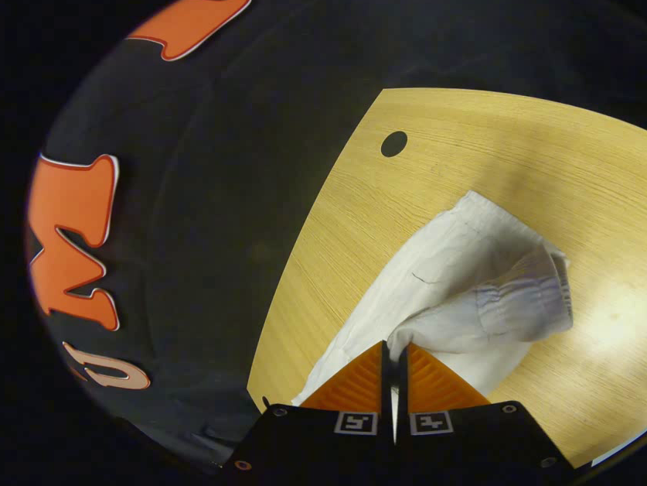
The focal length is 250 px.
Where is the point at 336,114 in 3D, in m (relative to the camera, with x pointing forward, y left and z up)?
(0.450, -0.011, 0.297)

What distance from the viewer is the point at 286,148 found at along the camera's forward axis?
42.8 cm

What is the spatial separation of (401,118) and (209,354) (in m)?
0.773

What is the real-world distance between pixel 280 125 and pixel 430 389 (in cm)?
44.9

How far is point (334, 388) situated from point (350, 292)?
1.001 ft

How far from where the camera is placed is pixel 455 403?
67mm

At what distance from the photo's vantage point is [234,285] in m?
0.514

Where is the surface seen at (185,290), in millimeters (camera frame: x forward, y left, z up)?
(433, 284, -104)

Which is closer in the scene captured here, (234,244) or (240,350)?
(234,244)

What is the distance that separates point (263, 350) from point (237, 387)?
299mm

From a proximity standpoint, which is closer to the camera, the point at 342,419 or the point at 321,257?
the point at 342,419

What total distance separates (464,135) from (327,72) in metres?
0.292

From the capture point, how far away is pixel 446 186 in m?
0.290

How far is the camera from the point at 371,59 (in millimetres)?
390

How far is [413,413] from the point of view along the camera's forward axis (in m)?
0.063

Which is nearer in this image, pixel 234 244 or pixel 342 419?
pixel 342 419

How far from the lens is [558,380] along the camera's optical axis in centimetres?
11.9

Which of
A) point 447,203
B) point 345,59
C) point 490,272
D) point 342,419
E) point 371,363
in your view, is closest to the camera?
point 342,419

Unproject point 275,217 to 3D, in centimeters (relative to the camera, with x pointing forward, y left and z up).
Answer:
(50.1, 10.0, 5.7)

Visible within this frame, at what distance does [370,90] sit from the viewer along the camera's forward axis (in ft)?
1.496

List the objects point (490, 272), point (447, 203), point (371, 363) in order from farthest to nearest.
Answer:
1. point (447, 203)
2. point (490, 272)
3. point (371, 363)

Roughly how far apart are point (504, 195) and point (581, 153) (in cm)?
12.1

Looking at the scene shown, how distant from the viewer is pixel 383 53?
0.383 meters
